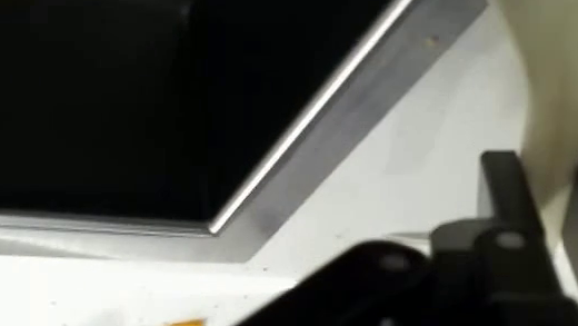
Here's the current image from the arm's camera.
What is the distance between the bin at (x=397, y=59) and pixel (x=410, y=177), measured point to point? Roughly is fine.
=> Roughly 5cm in a straight line.
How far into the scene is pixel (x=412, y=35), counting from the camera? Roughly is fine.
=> It's about 16cm away.
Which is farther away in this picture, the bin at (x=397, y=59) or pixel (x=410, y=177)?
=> Pixel (x=410, y=177), I'd say.
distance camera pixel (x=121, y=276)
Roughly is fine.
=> Looks like 24cm.
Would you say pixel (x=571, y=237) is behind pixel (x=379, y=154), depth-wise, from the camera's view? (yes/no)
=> no
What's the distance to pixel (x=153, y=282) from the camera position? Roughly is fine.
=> Approximately 25cm.
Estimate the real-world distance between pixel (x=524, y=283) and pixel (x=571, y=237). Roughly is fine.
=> About 5cm, straight-line.
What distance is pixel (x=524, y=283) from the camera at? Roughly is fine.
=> Somewhere near 11cm.
